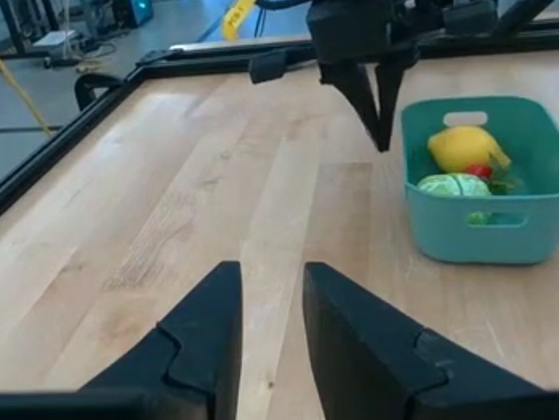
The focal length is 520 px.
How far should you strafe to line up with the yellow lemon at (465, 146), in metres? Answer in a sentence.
For the fingers to line up with the yellow lemon at (465, 146), the hand should shift 0.17 m to the right.
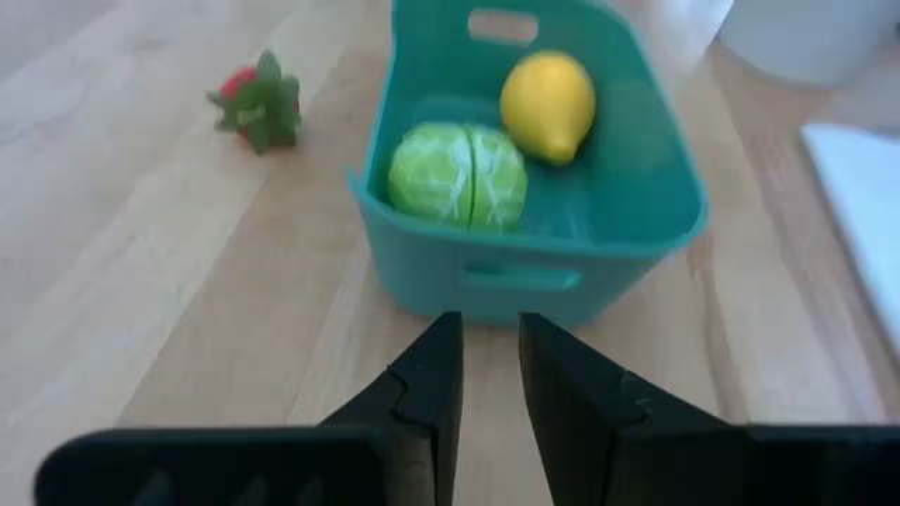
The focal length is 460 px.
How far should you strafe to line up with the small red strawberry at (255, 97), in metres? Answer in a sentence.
For the fingers to line up with the small red strawberry at (255, 97), the hand should shift 0.09 m to the left.
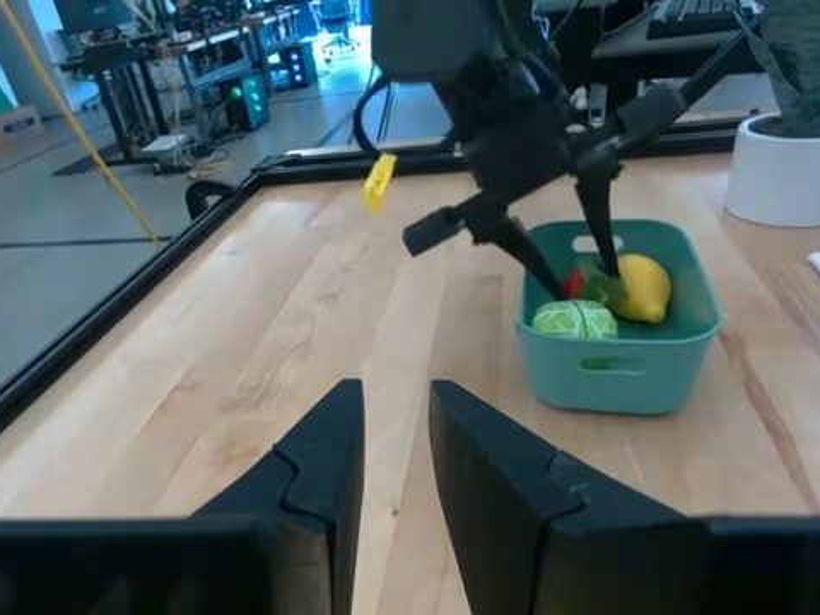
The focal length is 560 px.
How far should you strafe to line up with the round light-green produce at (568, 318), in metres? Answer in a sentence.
For the fingers to line up with the round light-green produce at (568, 318), the hand should shift 0.12 m to the right.
